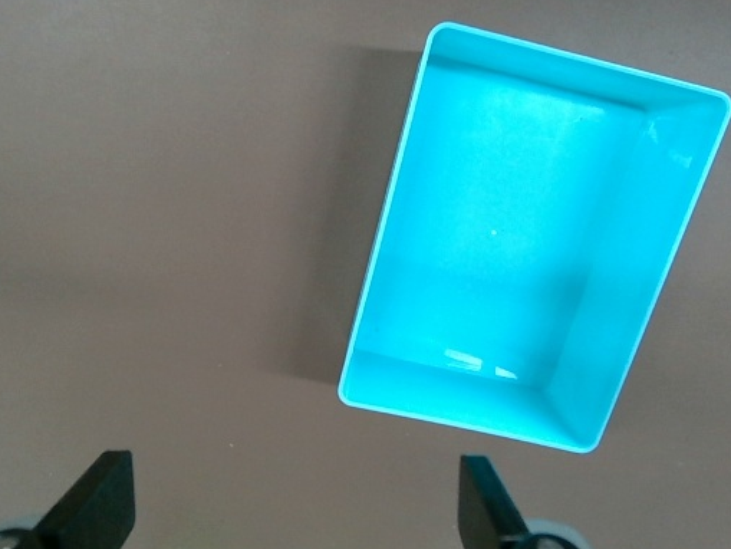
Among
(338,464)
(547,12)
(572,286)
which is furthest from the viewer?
(338,464)

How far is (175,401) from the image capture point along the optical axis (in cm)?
59.4

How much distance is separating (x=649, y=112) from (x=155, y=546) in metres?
0.706

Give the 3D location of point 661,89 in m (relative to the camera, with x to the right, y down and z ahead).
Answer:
(0.234, -0.147, 0.447)

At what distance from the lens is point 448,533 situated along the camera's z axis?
0.653 meters

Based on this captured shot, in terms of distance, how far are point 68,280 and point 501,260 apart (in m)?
0.442

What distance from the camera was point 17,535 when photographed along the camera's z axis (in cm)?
10.6

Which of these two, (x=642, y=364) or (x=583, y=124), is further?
(x=642, y=364)

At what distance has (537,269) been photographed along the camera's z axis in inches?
22.39

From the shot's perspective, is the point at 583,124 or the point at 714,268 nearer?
the point at 583,124

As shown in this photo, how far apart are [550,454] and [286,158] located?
1.416ft

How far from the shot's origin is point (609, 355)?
0.505 m

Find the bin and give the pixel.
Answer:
(371,278)

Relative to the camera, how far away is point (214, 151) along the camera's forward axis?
525mm

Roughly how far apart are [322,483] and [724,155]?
1.753 feet

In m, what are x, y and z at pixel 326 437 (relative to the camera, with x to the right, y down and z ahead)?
(-0.043, 0.179, 0.614)

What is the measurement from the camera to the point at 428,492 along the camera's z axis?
63.7 cm

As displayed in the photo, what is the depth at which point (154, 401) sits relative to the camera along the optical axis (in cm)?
59.4
